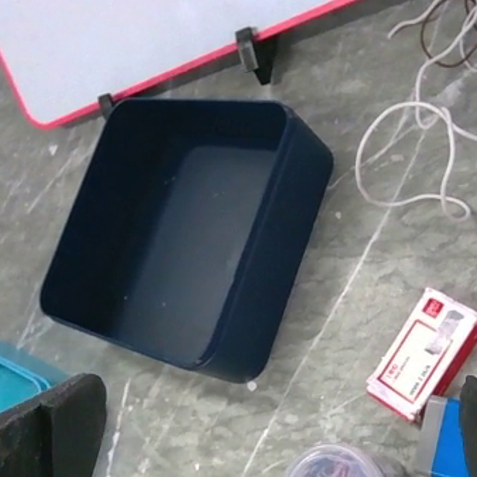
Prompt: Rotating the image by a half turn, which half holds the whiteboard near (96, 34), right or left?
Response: right

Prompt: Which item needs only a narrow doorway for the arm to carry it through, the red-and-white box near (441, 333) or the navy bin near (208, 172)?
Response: the red-and-white box

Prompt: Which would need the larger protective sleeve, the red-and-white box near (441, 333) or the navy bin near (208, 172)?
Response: the navy bin

